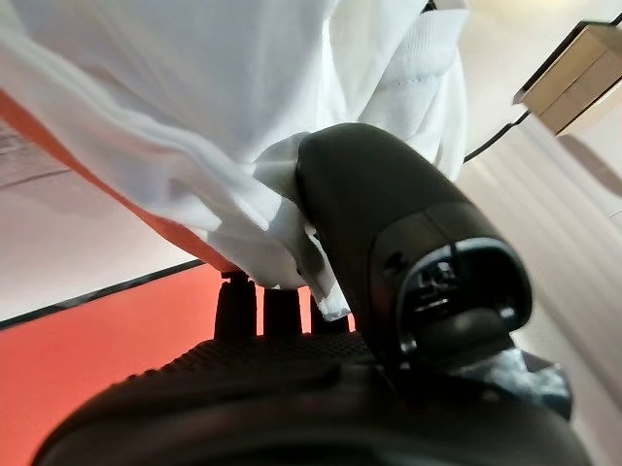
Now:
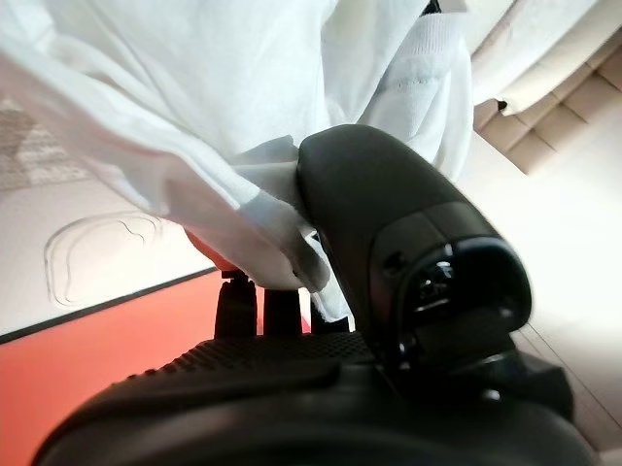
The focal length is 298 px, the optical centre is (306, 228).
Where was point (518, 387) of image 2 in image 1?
on the gripper
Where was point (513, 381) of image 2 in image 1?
on the gripper
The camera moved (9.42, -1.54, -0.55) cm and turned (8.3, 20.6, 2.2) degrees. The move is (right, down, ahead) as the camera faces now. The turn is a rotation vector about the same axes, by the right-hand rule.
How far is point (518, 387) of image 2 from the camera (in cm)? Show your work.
Match in image 1: it moves with the camera, so can't triangulate
Depth: about 4.7 cm
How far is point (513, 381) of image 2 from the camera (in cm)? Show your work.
Match in image 1: it moves with the camera, so can't triangulate
Depth: about 4.7 cm
